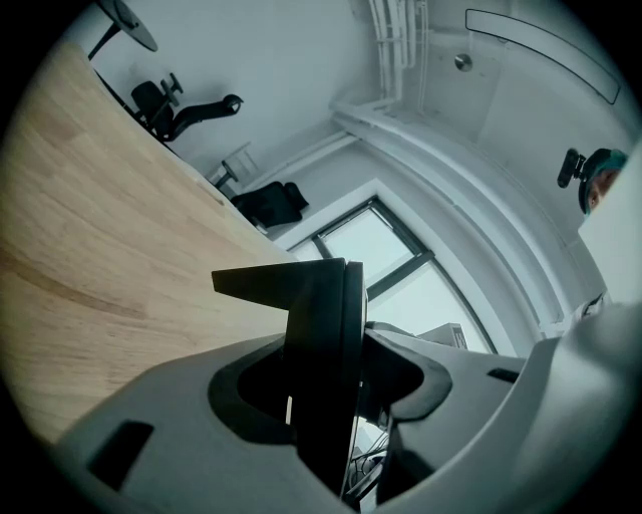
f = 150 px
Between the spot at pixel 397,230 and the spot at pixel 205,240, the greater distance from the camera belongs to the spot at pixel 397,230.
The camera sees the spot at pixel 346,238 at a depth of 1.69 metres.
The spot at pixel 295,180 is farther from the camera than the spot at pixel 399,150 by 0.63 metres.
The distance from the spot at pixel 346,238 to the spot at pixel 399,150 is 1.05 metres.
From where the picture was taken, the spot at pixel 266,211 is about 1.33 metres away.
The camera is separated from the spot at pixel 460,226 by 1.05 metres.
distance from the spot at pixel 266,211 to the spot at pixel 397,230 is roughly 1.33 metres
